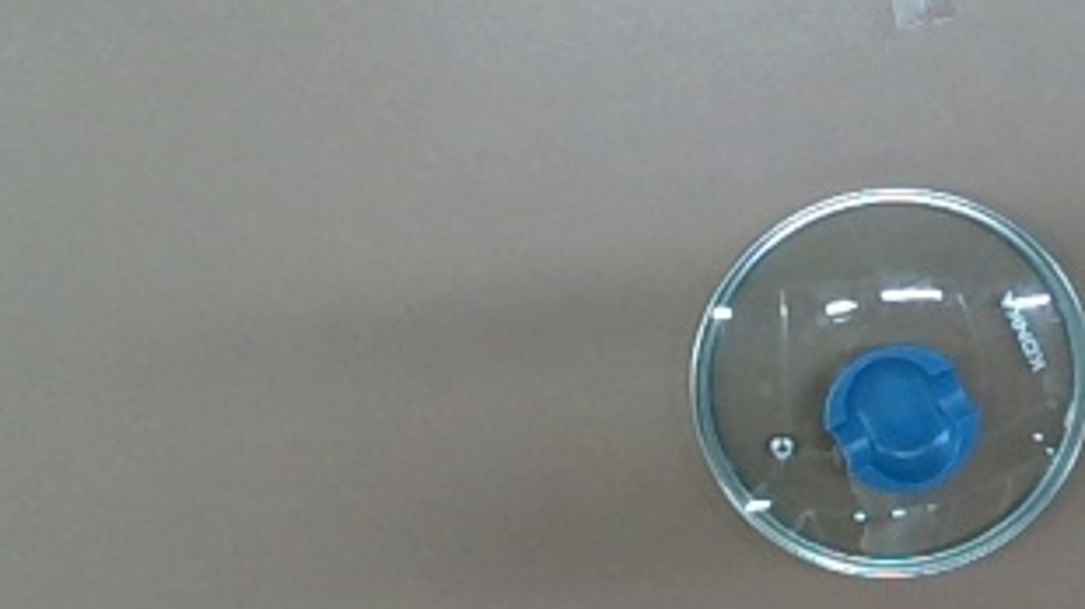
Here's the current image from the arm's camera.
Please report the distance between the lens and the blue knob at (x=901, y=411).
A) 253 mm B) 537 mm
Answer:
B) 537 mm
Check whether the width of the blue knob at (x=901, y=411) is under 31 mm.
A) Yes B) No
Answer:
B) No
